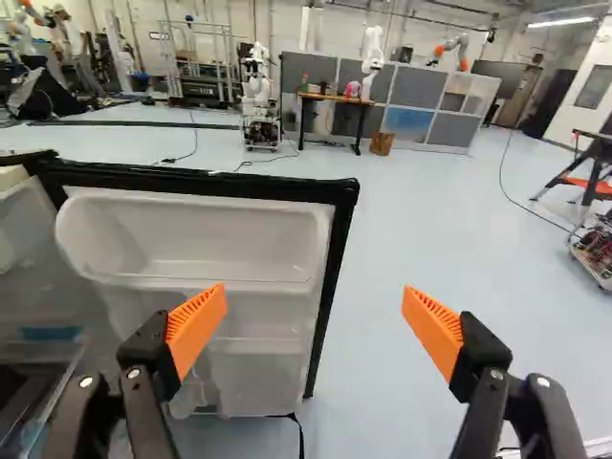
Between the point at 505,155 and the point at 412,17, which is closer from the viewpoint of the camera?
the point at 505,155

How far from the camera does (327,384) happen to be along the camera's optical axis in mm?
839

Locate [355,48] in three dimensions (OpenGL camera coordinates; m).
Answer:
(1.047, 5.051, -5.936)

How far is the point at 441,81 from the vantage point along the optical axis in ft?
11.022

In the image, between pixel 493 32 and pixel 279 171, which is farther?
pixel 493 32

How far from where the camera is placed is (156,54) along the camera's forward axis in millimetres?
6261

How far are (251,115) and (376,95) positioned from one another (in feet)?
6.148

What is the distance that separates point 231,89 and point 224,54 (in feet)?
5.132

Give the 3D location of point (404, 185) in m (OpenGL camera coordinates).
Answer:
(1.011, 0.606, -2.576)

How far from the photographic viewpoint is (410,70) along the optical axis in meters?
3.254

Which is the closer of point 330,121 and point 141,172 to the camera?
point 141,172

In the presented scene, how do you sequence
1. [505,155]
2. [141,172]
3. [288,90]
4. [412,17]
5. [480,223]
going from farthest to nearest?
[412,17] → [505,155] → [288,90] → [480,223] → [141,172]

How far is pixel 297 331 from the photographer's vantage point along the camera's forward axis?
1.630ft

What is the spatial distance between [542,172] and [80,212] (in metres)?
5.259

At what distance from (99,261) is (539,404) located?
493 millimetres

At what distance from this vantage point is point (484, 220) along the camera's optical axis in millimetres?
2068

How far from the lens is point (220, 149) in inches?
117.57

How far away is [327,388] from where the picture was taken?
82.8 cm

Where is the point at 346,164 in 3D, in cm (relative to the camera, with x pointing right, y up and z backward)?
(40.3, 96.7, -295.4)

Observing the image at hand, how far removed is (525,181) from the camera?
3.138 metres

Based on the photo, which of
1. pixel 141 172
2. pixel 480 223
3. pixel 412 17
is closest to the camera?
pixel 141 172

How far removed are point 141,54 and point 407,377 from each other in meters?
9.523

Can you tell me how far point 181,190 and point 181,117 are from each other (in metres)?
5.011
